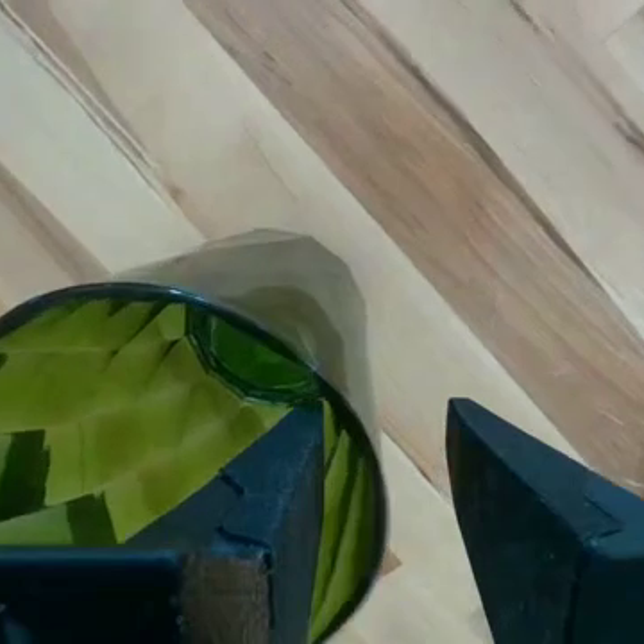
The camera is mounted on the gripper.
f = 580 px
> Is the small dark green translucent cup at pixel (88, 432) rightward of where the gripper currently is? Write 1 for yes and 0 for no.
0
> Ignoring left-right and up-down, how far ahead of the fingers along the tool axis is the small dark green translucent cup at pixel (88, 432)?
3.6 centimeters.
